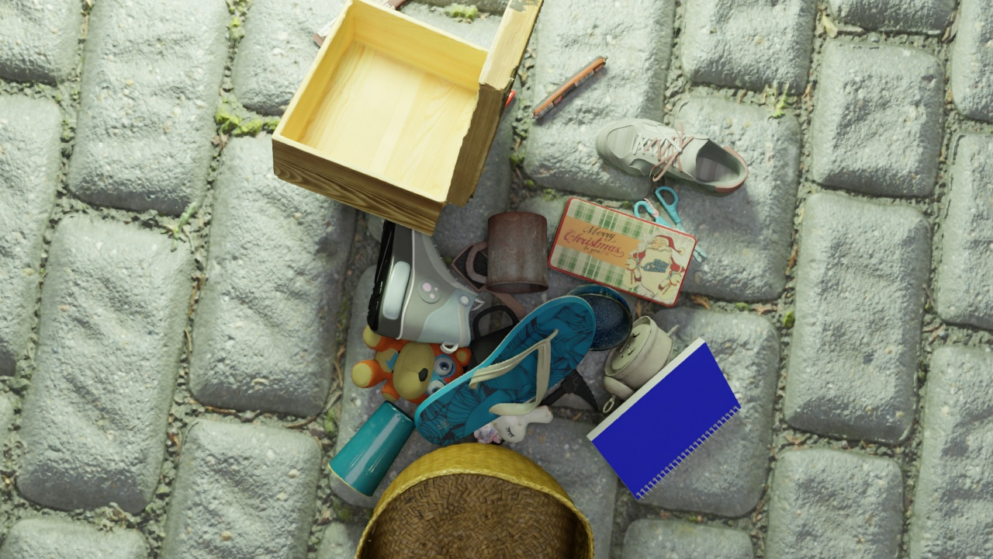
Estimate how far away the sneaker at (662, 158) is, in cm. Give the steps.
Edge pixels: (596, 136), (748, 172)
Real size across the view ≈ 23.2 cm
Size in pixels = √((748 − 596)² + (172 − 136)²) = 156 px
Focal length ≈ 710 px
Distance = focal length × real size ÷ size in pixels = 710 × 23.2 ÷ 156 = 105.6 cm
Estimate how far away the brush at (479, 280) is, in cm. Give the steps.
Edge pixels: (477, 243), (520, 318)
Real size across the view ≈ 13.1 cm
Size in pixels = √((520 − 477)² + (318 − 243)²) = 86 px
Distance = focal length × real size ÷ size in pixels = 710 × 13.1 ÷ 86 = 108.2 cm
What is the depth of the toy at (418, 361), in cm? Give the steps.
Edge pixels: (362, 338), (469, 361)
Real size across the view ≈ 15.8 cm
Size in pixels = √((469 − 362)² + (361 − 338)²) = 109 px
Distance = focal length × real size ÷ size in pixels = 710 × 15.8 ÷ 109 = 102.9 cm
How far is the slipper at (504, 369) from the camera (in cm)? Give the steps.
Edge pixels: (428, 441), (591, 306)
Real size across the view ≈ 28.8 cm
Size in pixels = √((591 − 428)² + (441 − 306)²) = 212 px
Distance = focal length × real size ÷ size in pixels = 710 × 28.8 ÷ 212 = 96.5 cm
